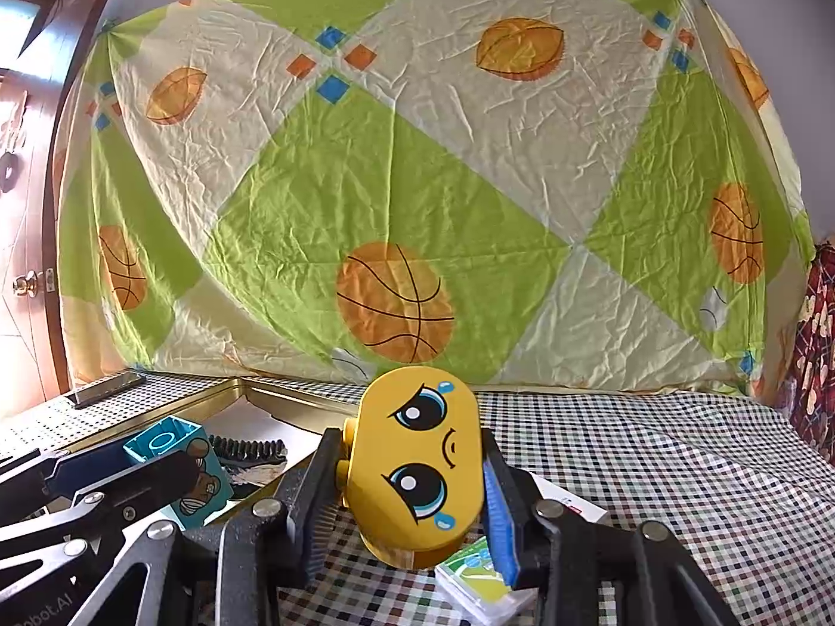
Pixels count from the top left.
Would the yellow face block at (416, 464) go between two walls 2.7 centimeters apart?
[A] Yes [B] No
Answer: [B] No
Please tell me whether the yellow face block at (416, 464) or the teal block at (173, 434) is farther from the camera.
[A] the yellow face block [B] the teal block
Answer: [B] the teal block
